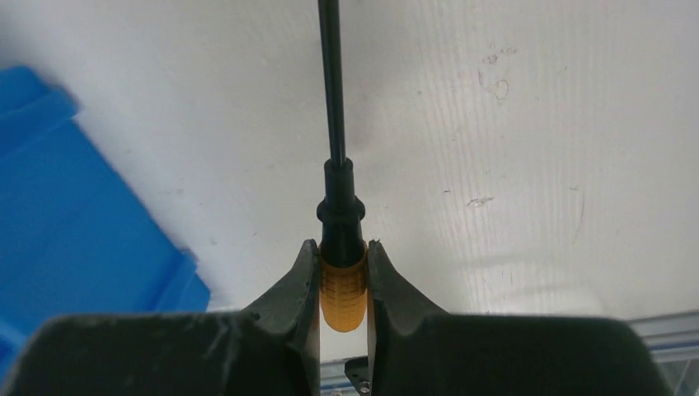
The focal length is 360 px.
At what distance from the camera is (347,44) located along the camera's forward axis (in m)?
0.183

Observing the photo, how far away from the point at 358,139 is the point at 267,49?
0.232 feet

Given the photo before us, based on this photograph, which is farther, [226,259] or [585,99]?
[226,259]

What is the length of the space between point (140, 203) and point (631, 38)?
309 millimetres

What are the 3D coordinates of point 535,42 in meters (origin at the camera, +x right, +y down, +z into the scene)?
(0.094, -0.080, 0.178)

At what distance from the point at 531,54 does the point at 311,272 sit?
0.163 m

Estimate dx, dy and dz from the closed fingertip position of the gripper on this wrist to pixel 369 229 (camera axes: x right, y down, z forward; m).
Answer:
(0.016, 0.003, 0.110)

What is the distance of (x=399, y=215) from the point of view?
250mm

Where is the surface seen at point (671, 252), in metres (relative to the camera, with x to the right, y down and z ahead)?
(0.236, 0.037, 0.259)

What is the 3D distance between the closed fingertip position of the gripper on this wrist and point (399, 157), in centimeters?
9.1

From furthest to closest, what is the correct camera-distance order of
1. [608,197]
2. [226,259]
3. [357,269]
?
[226,259] > [608,197] > [357,269]

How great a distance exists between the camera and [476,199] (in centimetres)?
23.9

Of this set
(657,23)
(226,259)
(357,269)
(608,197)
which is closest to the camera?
(357,269)

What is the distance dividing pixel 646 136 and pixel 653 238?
0.090 metres

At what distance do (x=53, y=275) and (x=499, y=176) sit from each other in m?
0.256

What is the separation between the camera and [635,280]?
27.9 centimetres

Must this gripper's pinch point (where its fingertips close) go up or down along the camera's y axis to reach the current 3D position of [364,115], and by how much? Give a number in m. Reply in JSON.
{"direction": "up", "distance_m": 0.067}

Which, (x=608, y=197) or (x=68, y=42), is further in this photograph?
(x=608, y=197)

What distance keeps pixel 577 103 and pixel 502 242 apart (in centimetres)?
10.8

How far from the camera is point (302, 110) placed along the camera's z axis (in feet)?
0.677

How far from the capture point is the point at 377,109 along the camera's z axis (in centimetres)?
20.4

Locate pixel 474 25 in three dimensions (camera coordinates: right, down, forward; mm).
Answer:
(62, -87, 175)

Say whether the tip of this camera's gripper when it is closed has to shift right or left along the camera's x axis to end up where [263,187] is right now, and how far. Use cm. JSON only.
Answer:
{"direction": "left", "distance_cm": 5.7}

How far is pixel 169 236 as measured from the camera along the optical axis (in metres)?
0.272

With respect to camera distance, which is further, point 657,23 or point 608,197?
point 608,197

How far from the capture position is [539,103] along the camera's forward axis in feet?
0.646

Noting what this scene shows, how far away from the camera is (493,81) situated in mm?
191
